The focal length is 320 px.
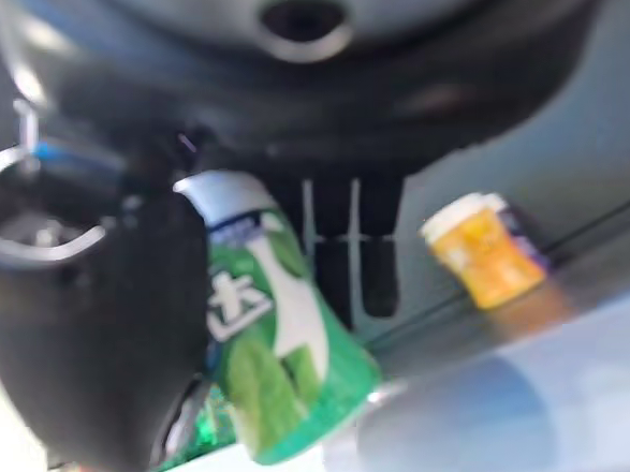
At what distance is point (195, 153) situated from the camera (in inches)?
2.67

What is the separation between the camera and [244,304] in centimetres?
7.0

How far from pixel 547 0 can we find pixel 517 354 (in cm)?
8.4

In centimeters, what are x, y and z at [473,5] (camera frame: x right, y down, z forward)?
(3.0, -4.3, 6.2)

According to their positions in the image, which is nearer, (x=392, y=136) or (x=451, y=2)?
(x=451, y=2)

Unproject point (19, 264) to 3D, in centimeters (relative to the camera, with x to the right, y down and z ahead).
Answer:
(-4.2, 0.4, 4.6)

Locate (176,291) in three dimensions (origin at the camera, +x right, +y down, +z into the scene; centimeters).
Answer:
(-2.6, 1.1, 6.2)

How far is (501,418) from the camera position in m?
0.08

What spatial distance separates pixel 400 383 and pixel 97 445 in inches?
3.69

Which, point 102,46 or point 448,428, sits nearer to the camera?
point 102,46

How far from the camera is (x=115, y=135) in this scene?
0.06 m

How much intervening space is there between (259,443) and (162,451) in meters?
0.02

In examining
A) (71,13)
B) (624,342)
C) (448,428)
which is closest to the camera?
(71,13)

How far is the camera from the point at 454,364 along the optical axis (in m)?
0.10

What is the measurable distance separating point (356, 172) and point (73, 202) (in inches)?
2.33

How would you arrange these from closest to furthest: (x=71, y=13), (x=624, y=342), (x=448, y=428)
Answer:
(x=71, y=13), (x=624, y=342), (x=448, y=428)

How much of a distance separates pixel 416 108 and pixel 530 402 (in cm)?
7.5

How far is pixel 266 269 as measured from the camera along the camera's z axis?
0.241 ft

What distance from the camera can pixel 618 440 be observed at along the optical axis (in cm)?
6.0

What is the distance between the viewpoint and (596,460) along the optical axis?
6.2 cm

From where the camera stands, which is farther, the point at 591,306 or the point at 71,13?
the point at 591,306

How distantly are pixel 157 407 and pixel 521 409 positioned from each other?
0.09 metres

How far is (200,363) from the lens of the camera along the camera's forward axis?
69 millimetres
